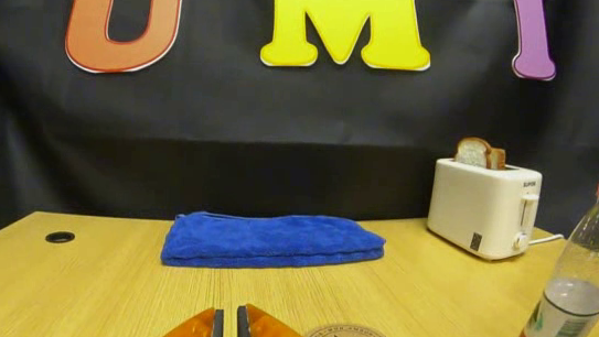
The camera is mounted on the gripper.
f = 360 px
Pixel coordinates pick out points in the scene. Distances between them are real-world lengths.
Q: What is the Euclidean distance between the point at <44, 245> and the point at <171, 231>?
A: 21.6 cm
Q: Camera-to-point at <116, 213> range?
A: 62.7 cm
Q: Could you check if the point at <409, 253> is closer to the camera than 20 cm?
A: no
